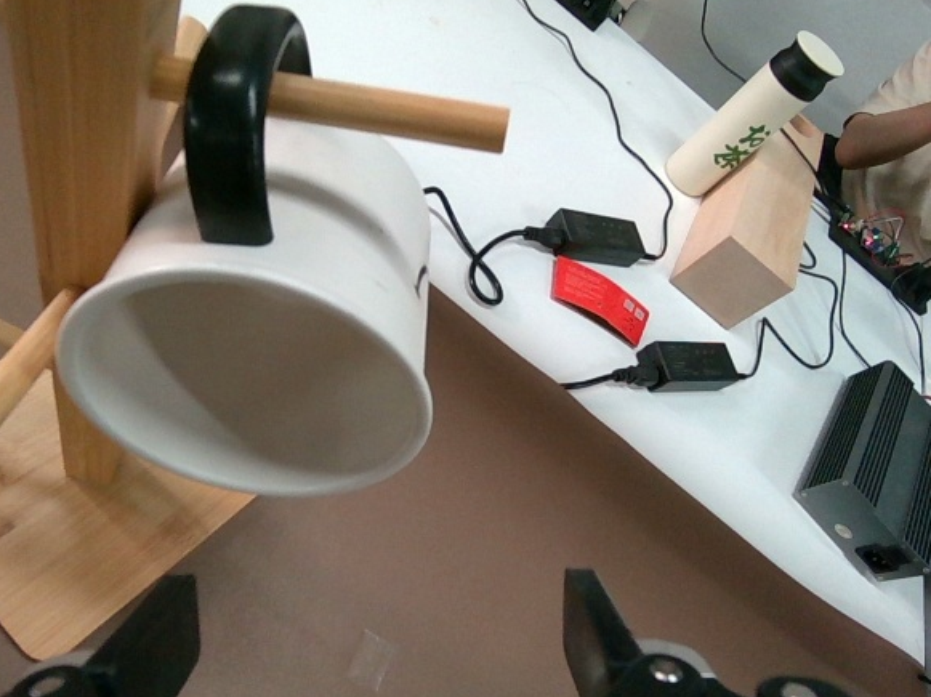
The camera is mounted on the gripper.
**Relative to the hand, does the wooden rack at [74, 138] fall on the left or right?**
Left, I think.

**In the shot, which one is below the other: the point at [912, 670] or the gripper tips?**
In the shot, the point at [912, 670] is below the gripper tips.

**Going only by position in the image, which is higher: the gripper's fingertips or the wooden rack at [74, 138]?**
The wooden rack at [74, 138] is higher in the image.

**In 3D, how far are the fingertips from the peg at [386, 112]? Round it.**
Close to 0.12 m.

